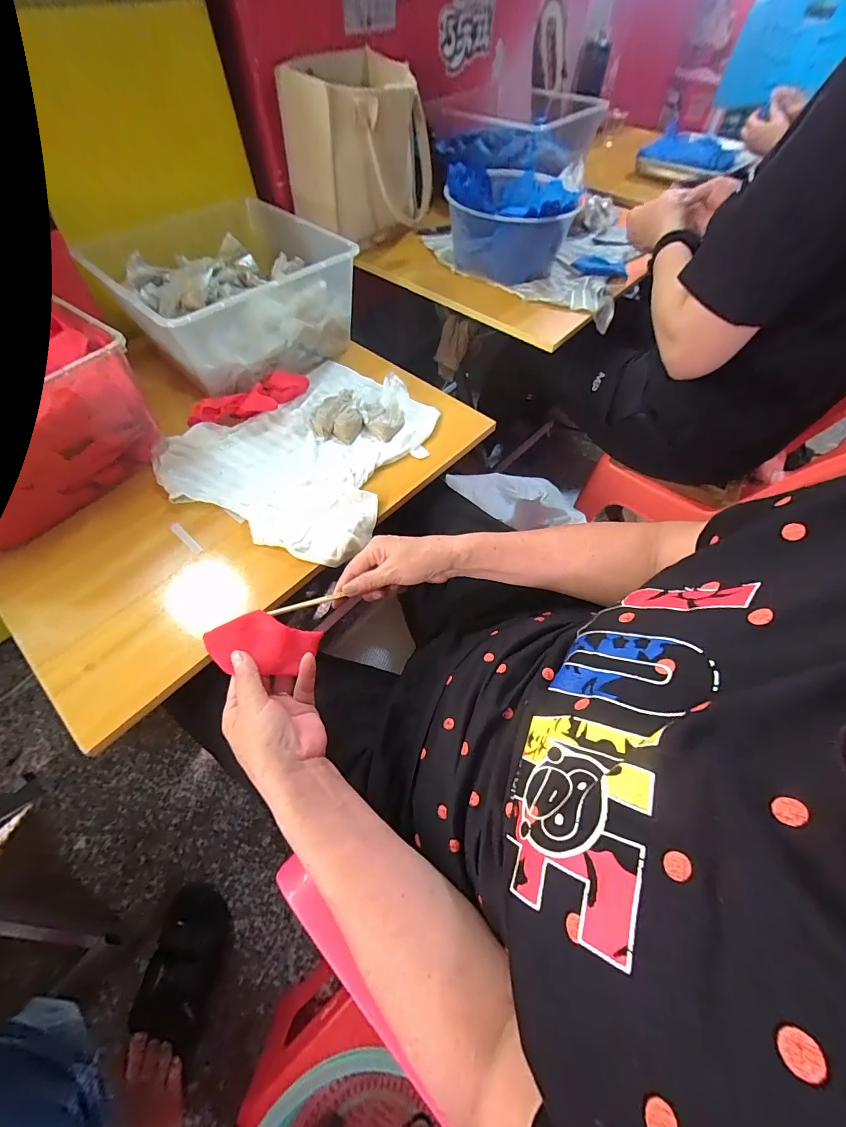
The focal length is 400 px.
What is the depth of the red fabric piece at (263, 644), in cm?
37.5
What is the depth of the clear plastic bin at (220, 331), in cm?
61.4
